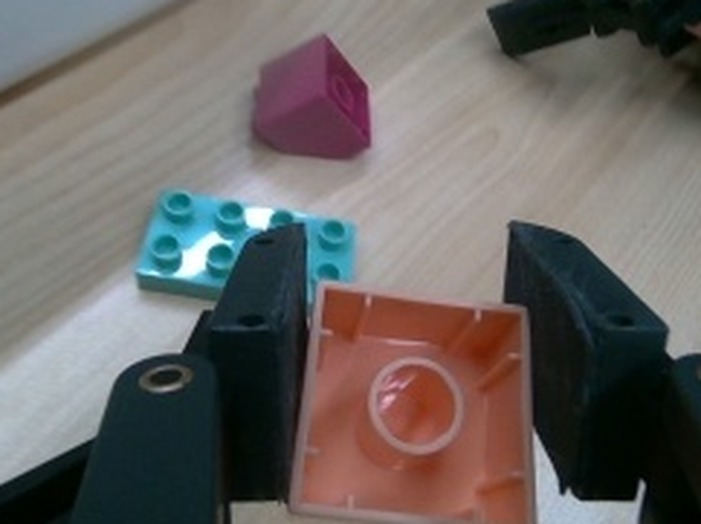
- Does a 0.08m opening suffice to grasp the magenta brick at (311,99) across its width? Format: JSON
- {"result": true}
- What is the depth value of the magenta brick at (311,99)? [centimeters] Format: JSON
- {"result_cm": 20.7}
